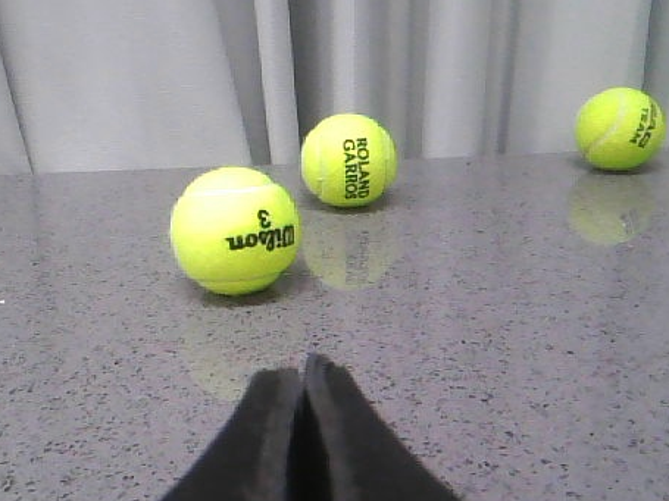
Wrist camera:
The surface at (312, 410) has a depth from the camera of 105 millimeters.
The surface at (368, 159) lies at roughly 507 millimeters from the camera.
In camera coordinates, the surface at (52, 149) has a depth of 648 millimeters.
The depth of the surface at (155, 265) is 437 millimeters.
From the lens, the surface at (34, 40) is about 607 millimeters away.
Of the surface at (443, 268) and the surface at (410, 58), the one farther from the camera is the surface at (410, 58).
